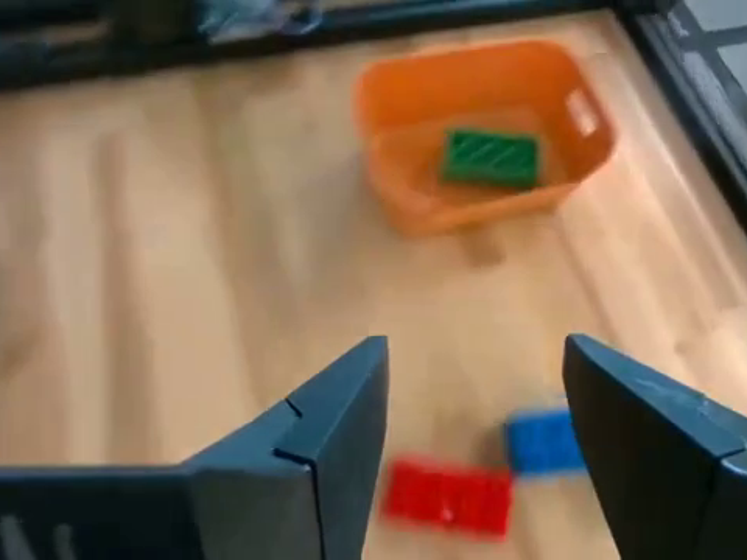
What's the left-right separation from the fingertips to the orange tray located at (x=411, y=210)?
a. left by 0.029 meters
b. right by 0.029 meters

a

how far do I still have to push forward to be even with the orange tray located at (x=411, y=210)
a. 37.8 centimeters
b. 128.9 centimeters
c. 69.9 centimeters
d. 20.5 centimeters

d

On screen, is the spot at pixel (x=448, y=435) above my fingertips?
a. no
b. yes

a

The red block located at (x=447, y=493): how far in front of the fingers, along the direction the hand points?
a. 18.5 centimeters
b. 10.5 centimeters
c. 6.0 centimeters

b

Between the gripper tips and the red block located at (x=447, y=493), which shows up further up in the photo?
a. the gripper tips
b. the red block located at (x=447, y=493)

a

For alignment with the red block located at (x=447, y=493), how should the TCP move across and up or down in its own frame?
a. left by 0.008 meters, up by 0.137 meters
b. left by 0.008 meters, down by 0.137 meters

b

